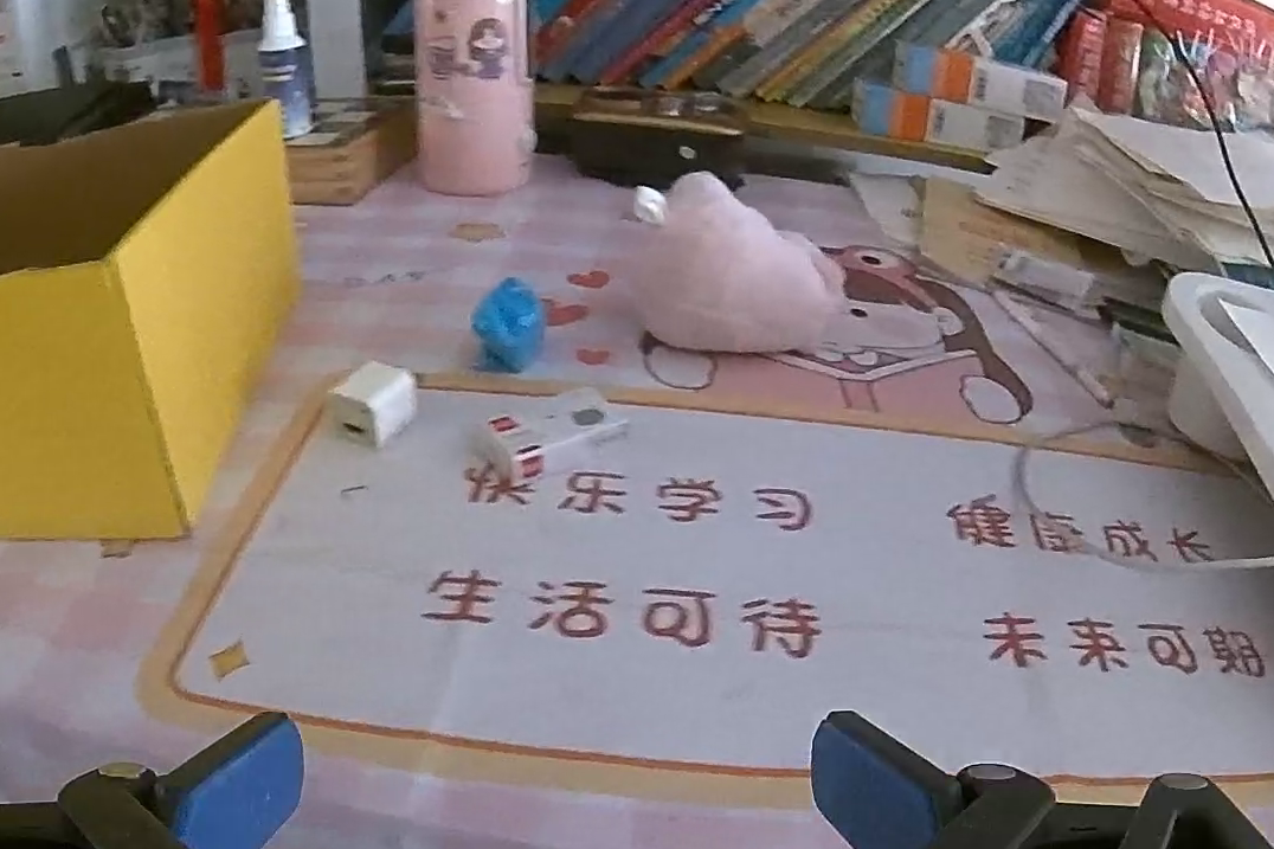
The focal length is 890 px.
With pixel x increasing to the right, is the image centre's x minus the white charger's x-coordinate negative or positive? positive
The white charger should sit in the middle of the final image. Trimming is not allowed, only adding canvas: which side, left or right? left
